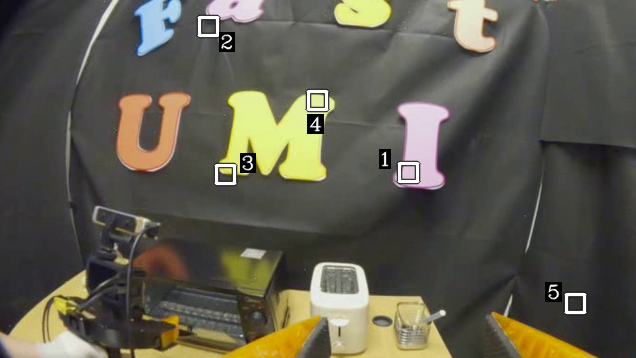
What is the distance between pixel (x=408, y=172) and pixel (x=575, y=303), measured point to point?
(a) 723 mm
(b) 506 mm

(a) 723 mm

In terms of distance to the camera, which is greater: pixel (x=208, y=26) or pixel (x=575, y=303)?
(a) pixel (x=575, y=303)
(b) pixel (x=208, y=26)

(b) pixel (x=208, y=26)

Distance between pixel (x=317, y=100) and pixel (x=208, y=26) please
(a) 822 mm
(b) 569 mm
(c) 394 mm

(b) 569 mm

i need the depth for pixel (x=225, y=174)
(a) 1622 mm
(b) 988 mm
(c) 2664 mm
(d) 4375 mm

(b) 988 mm

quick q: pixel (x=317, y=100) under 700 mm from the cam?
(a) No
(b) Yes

(a) No

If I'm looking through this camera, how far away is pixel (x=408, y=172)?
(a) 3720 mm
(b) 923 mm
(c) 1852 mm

(b) 923 mm

